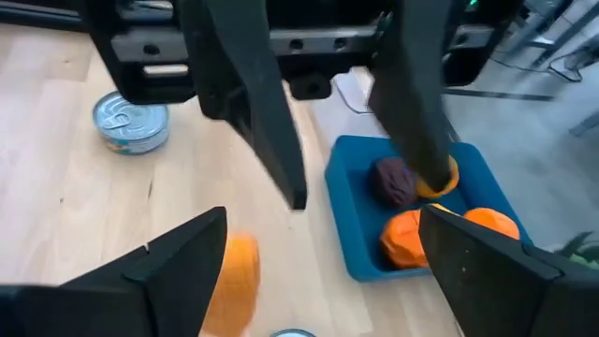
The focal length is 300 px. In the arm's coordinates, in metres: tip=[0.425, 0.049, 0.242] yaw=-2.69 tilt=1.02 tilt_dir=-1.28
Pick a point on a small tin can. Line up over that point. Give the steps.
Small tin can: at (132, 125)
Going straight down, the gripper lands at: (243, 331)
Error right in the picture ~ -0.163 m
Error up in the picture ~ 0.210 m
Picture right, in the arm's axes = (cos(yaw), sin(yaw)) = (cos(-2.69), sin(-2.69)) = (-0.900, -0.436)
Picture up, in the arm's axes = (-sin(yaw), cos(yaw)) = (0.436, -0.900)
Move = error right * picture right + error up * picture up = -0.163 * (-0.900, -0.436) + 0.210 * (0.436, -0.900) = (0.238, -0.118) m
New position = tip + move = (0.425, 0.049) + (0.238, -0.118) = (0.663, -0.069) m
Length of the move = sqrt(0.238**2 + (-0.118)**2) = 0.266 m
Lined up already (within 0.02 m)? 0.266 >= 0.02, so no
